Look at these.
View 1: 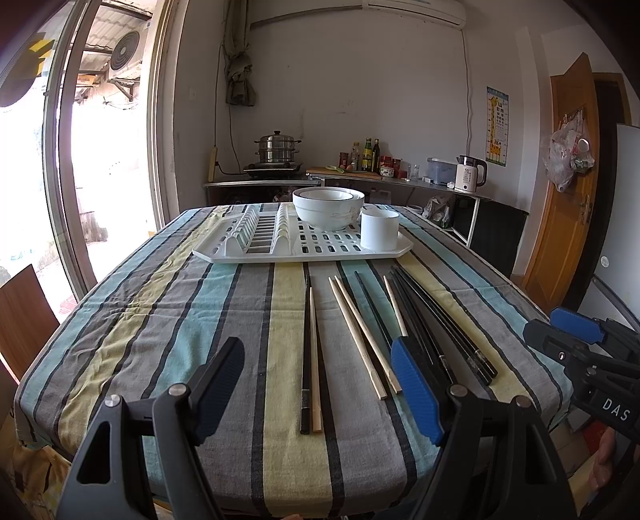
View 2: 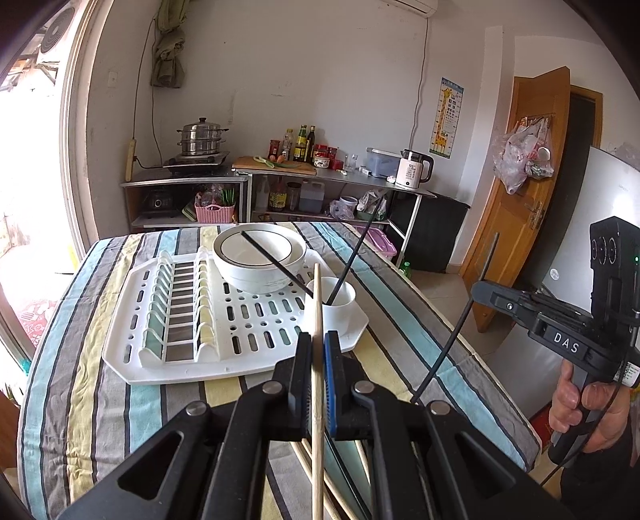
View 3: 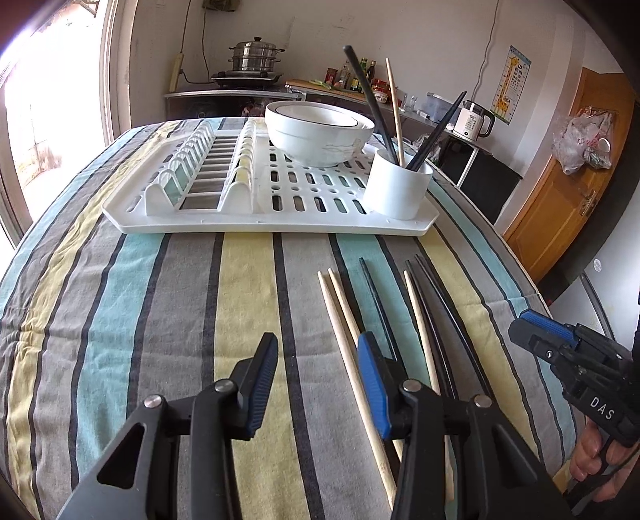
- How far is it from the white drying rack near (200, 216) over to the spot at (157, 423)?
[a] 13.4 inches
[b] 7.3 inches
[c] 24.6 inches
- [b] 7.3 inches
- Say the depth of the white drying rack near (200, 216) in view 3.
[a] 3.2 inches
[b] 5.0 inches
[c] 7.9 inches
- [c] 7.9 inches
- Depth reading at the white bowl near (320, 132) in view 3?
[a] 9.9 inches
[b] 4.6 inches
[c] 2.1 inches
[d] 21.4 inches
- [a] 9.9 inches
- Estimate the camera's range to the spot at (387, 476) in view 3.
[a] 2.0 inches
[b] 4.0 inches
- [b] 4.0 inches
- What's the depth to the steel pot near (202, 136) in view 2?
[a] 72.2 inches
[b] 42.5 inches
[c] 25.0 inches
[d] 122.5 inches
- [b] 42.5 inches
